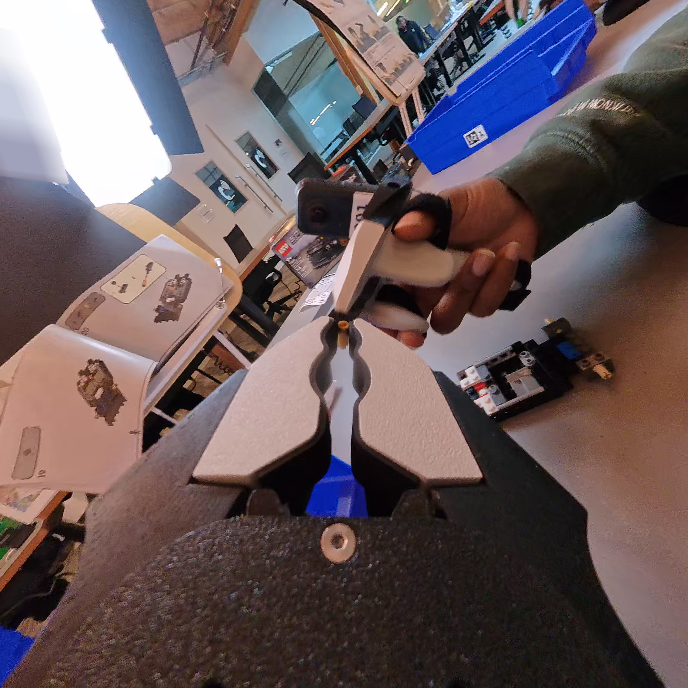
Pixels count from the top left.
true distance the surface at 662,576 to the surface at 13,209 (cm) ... 68.0
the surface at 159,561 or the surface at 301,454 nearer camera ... surface at 159,561
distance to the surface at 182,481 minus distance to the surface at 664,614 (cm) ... -5.6
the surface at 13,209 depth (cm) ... 37.7
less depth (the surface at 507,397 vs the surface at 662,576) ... surface at 662,576
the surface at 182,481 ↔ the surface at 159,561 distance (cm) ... 1.7
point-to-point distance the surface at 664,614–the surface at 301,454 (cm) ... 17.2
